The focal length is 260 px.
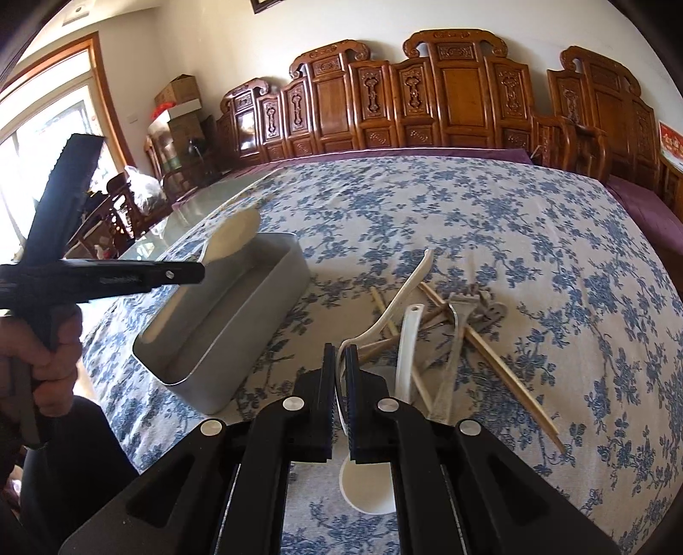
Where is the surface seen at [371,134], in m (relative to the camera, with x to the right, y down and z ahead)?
(0.162, -0.793, 1.187)

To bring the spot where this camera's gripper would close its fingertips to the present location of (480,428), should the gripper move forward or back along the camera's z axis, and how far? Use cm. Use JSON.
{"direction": "back", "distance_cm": 6.6}

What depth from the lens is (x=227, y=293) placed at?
0.324 meters

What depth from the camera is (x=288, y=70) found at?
1160 mm

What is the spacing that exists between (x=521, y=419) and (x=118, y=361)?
1.536 ft

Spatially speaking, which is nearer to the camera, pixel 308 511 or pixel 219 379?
pixel 308 511

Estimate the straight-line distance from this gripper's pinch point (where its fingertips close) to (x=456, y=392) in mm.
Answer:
100

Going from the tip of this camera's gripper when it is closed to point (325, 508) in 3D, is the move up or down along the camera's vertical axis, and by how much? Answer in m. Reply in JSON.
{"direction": "down", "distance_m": 0.105}

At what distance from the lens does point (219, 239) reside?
0.676ft

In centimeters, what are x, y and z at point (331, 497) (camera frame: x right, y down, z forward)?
(-0.6, 13.5, 13.1)

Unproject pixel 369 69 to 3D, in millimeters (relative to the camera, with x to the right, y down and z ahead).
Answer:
(150, -1119, 993)

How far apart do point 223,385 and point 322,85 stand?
1542mm

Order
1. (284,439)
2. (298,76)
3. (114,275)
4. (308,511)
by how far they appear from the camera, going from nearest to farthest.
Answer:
(284,439), (114,275), (308,511), (298,76)

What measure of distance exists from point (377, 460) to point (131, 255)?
0.859 meters

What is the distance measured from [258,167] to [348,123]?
639 millimetres

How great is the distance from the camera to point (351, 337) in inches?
9.09

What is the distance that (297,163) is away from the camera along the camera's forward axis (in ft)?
4.237

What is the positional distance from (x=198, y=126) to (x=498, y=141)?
2055 mm

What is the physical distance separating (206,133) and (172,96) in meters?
0.489

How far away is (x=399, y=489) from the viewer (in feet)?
0.162

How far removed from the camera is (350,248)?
13.29 inches

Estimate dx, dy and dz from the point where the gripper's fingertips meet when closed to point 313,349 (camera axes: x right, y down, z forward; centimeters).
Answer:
(-2.5, 1.8, 10.1)

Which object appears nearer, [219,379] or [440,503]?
[440,503]

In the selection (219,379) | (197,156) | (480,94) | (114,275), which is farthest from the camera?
(197,156)

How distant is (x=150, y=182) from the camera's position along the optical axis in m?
1.491

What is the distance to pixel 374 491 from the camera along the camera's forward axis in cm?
11.6

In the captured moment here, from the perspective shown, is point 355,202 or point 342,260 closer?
point 342,260
